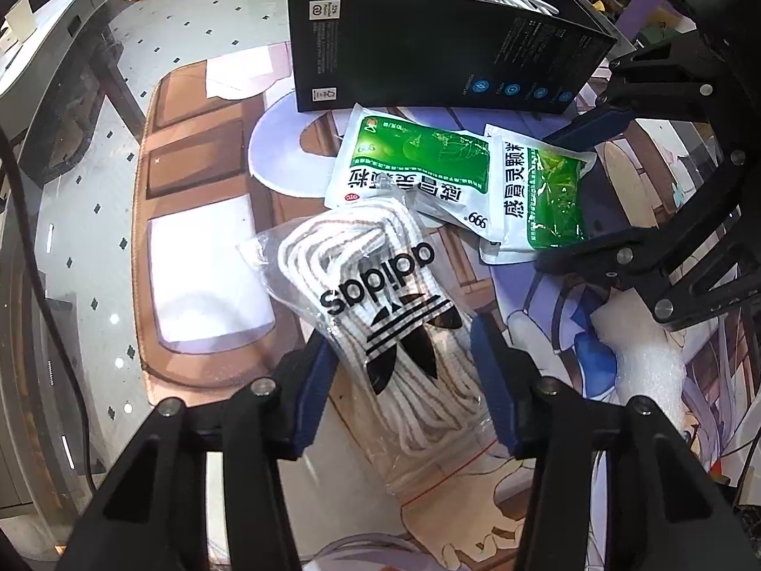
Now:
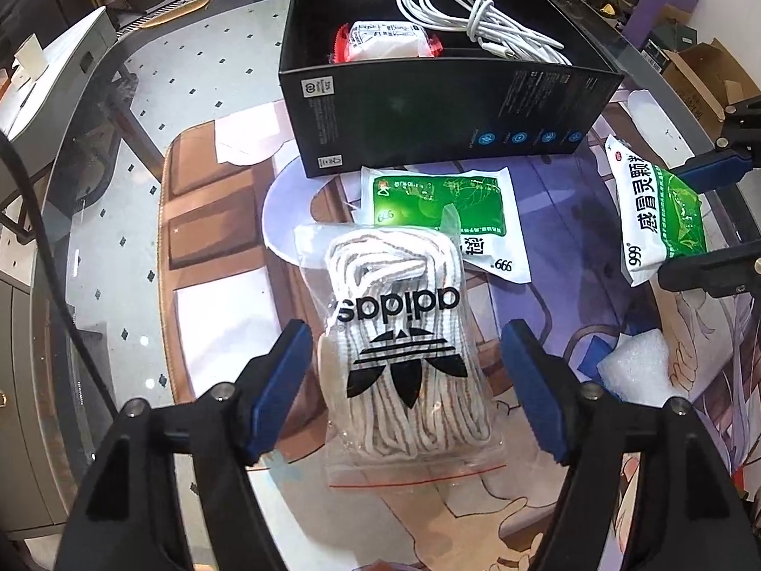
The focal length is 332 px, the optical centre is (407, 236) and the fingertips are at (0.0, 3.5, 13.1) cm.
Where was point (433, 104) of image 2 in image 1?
[433, 42]
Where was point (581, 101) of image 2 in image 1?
[573, 59]
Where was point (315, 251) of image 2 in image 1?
[301, 181]
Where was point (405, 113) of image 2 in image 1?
[405, 48]
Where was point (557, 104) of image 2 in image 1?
[551, 59]
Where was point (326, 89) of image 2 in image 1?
[332, 13]
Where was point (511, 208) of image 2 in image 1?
[496, 165]
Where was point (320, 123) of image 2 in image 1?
[320, 50]
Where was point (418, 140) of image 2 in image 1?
[414, 78]
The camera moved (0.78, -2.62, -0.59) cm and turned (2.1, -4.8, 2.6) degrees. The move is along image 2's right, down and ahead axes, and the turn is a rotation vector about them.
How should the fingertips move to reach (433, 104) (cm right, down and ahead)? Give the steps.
Match in image 1: (433, 42)
Lens distortion: too large to triangulate
Estimated depth ≈ 14.5 cm
Right of the camera ≈ 1.2 cm
Down from the camera ≈ -6.1 cm
Offset = (right, down, depth) − fingertips = (1.2, -6.1, 14.5) − (0.0, 3.5, 13.1) = (1.2, -9.6, 1.4) cm
Between the fingers? no
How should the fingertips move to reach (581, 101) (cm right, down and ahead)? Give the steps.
Match in image 1: (573, 59)
Lens distortion: too large to triangulate
Estimated depth ≈ 15.6 cm
Right of the camera ≈ 9.7 cm
Down from the camera ≈ -7.5 cm
Offset = (right, down, depth) − fingertips = (9.7, -7.5, 15.6) − (0.0, 3.5, 13.1) = (9.7, -11.0, 2.5) cm
Between the fingers? no
